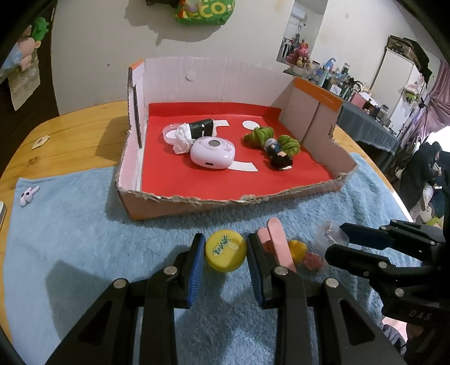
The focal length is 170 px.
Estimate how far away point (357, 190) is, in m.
0.237
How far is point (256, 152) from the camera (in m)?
0.240
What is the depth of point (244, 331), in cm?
10.1
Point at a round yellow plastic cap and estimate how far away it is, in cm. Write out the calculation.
Position in the image: (225, 250)
Endpoints: (226, 229), (226, 273)
Size in the image = 273 − 229 = 44 px
Physical size ≈ 3.1 cm
Distance from the camera = focal length × physical size / size in the image = 170 × 3.1 / 44 = 12.0 cm
